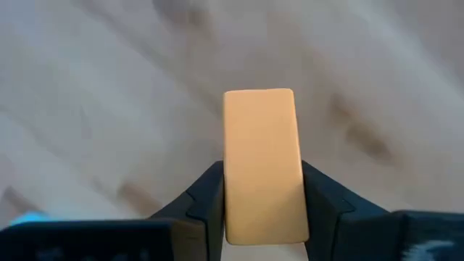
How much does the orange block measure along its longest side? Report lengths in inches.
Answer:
2.2
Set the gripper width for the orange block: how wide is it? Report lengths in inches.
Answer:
1.1
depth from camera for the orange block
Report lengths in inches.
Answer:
3.3
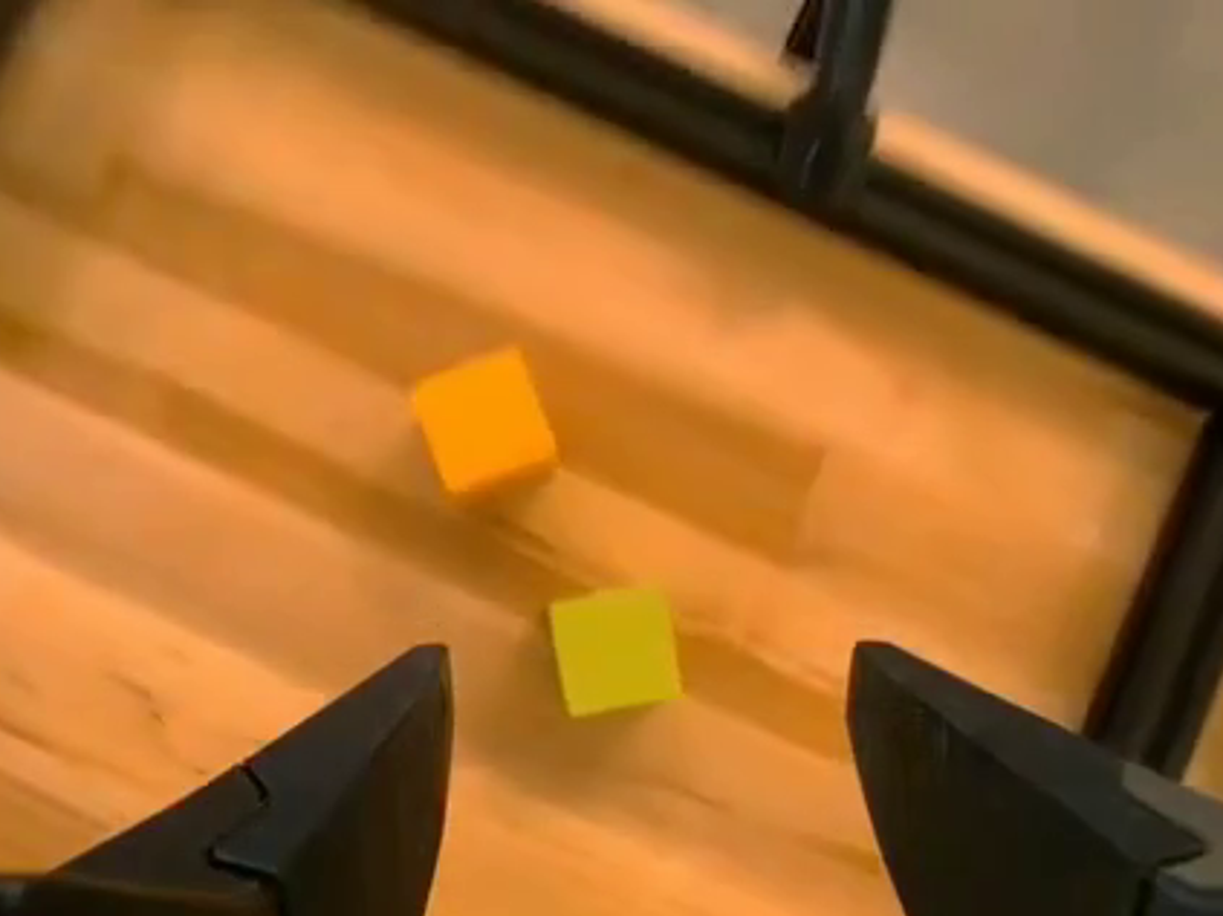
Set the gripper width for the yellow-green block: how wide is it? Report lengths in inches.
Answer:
1.2
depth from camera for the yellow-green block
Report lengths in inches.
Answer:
9.4
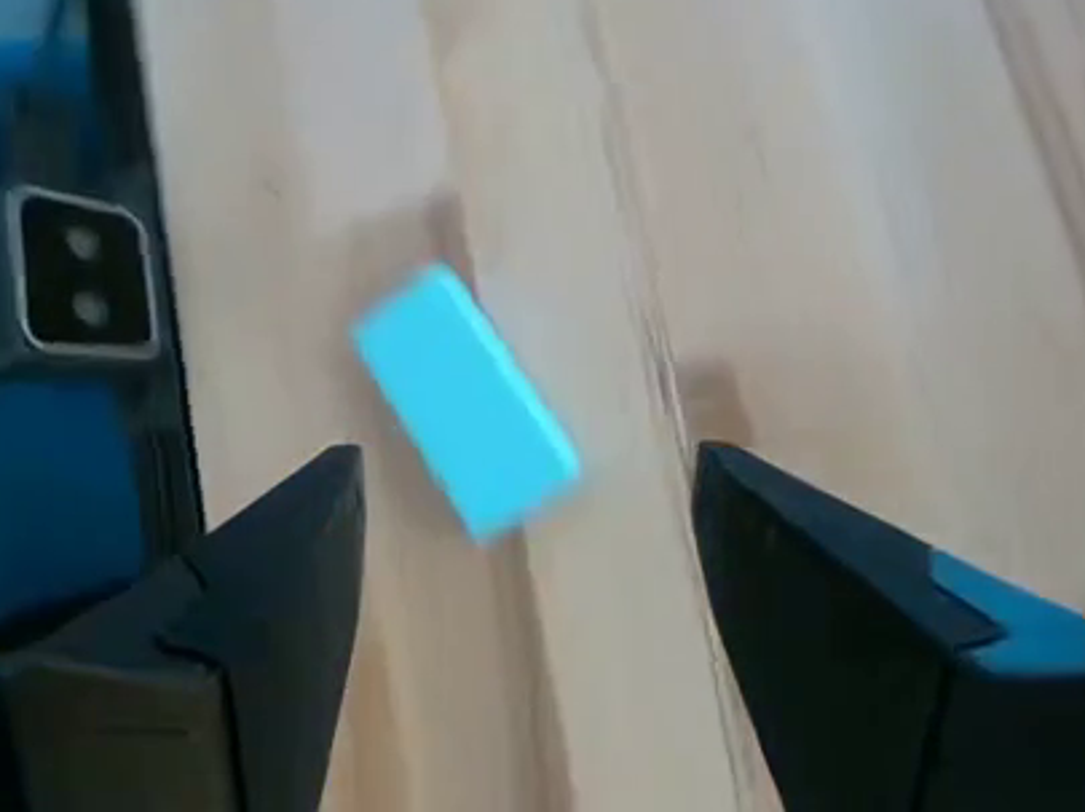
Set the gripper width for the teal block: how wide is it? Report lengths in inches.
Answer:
1.2
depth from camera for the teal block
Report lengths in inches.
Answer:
8.0
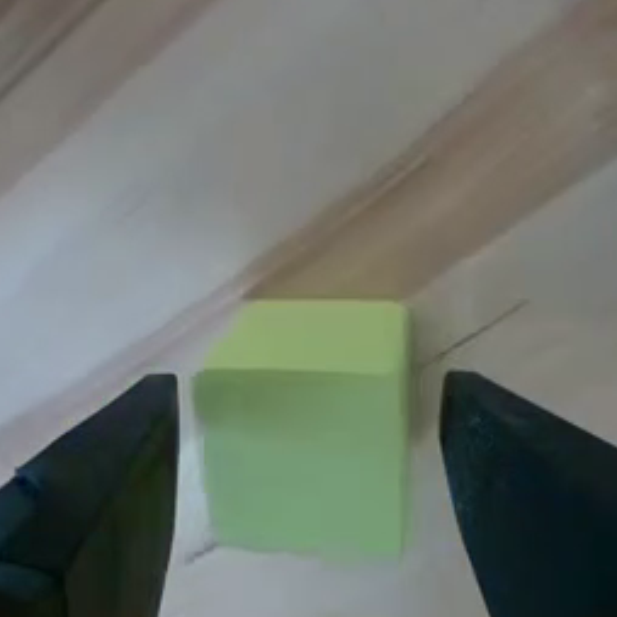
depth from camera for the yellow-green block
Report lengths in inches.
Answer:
4.4
